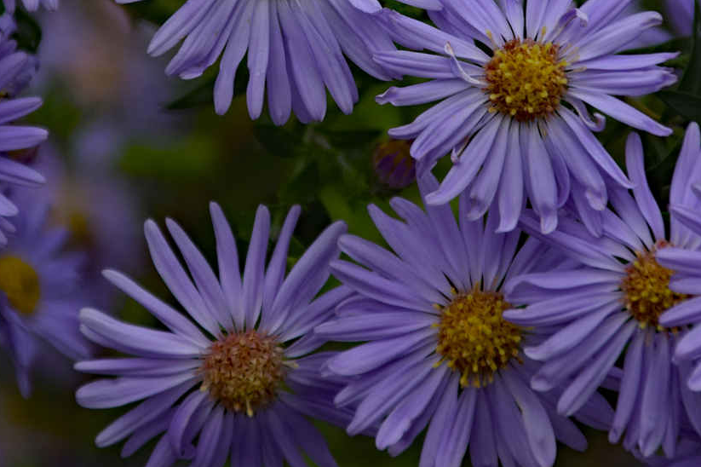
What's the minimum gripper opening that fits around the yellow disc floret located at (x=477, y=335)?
about 1.0 centimetres
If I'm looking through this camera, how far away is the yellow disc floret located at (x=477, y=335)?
about 17.2 centimetres
